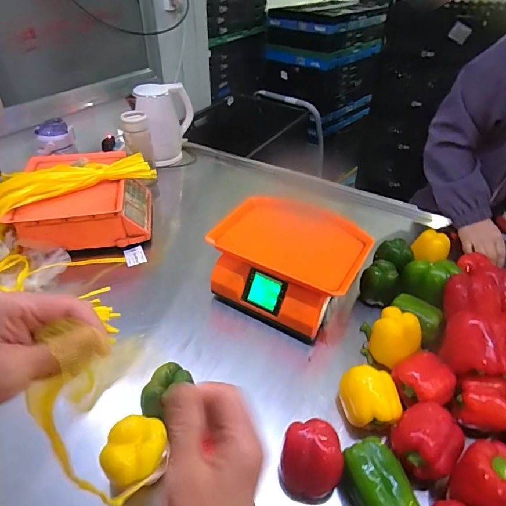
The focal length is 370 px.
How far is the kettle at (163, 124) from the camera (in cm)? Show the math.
Endpoints: (144, 83), (174, 163)
Real size ≈ 27.2 cm
Size in the image = √((174 - 144)² + (163 - 83)²) = 85 px
Depth = focal length · real size / size in the image = 370 · 27.2 / 85 = 118.4 cm
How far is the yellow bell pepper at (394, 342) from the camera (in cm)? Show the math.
Endpoints: (390, 306), (390, 370)
Real size ≈ 11.0 cm
Size in the image = 370 - 306 = 64 px
Depth = focal length · real size / size in the image = 370 · 11.0 / 64 = 63.6 cm
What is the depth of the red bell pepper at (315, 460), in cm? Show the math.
Endpoints: (312, 418), (312, 503)
Real size ≈ 11.3 cm
Size in the image = 503 - 418 = 85 px
Depth = focal length · real size / size in the image = 370 · 11.3 / 85 = 49.2 cm
